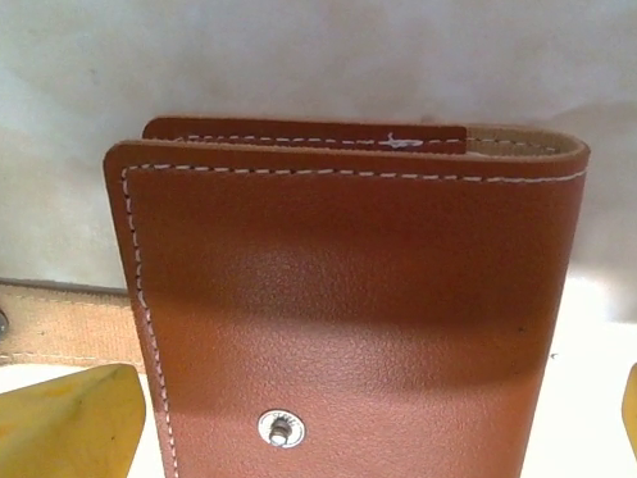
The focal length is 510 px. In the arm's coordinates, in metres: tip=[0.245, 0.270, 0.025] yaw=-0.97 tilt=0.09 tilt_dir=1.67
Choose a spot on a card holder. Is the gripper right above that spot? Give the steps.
Card holder: pixel (355, 295)
Where the gripper would land: (384, 388)
Offset right in the picture ≈ -0.004 m
Offset up in the picture ≈ 0.023 m
Picture right, in the arm's axes = (cos(yaw), sin(yaw)) = (cos(-0.97), sin(-0.97)) = (0.565, -0.825)
Picture up, in the arm's axes = (-sin(yaw), cos(yaw)) = (0.825, 0.565)
Move = offset right × picture right + offset up × picture up = -0.004 × (0.565, -0.825) + 0.023 × (0.825, 0.565) = (0.017, 0.016) m
New position = tip + move = (0.245, 0.270) + (0.017, 0.016) = (0.262, 0.286) m
Distance to move = √(0.017² + 0.016²) = 0.023 m
Lined up (within 0.02 m)? 0.023 ≥ 0.02, so no
